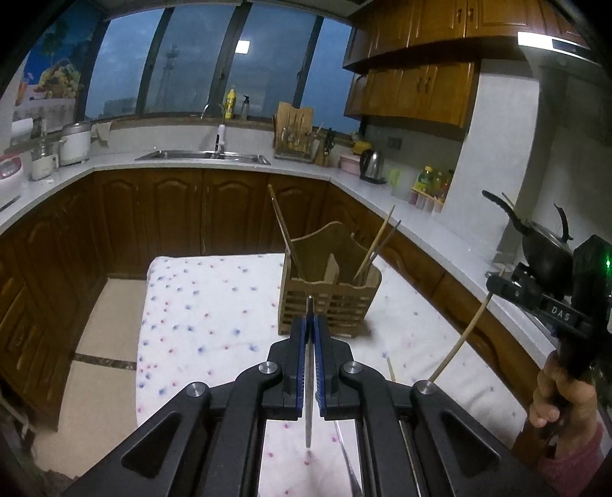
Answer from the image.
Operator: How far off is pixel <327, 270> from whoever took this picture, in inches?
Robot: I'd estimate 15.2 inches.
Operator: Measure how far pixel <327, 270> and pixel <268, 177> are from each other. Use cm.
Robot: Around 98.1 centimeters.
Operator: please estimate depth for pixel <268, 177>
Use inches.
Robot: Around 48.2 inches.
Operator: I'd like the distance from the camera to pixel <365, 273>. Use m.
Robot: Maybe 0.399 meters.
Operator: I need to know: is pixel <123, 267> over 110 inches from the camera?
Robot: No
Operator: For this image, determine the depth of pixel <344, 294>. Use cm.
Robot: Maybe 36.5 centimeters.
